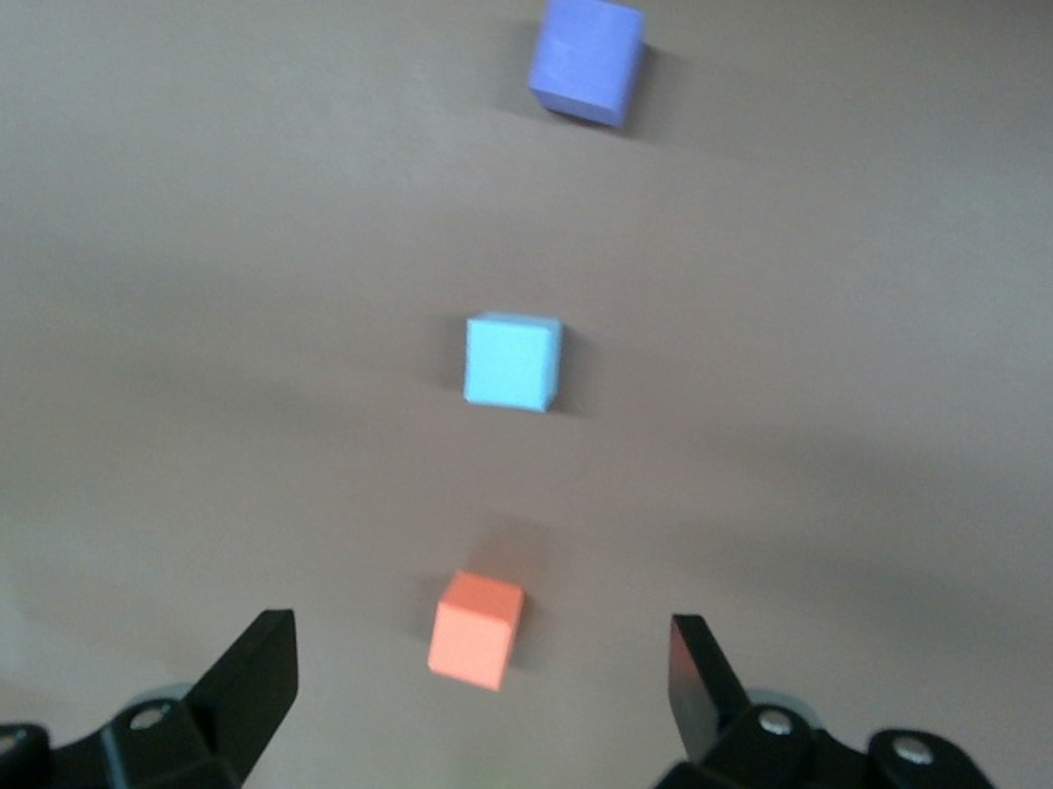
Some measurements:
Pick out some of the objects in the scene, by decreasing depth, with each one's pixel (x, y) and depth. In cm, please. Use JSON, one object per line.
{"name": "orange cube", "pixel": [476, 623], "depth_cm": 51.8}
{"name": "light blue cube", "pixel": [512, 360], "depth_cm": 45.5}
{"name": "light blue cube", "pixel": [588, 55], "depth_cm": 40.5}

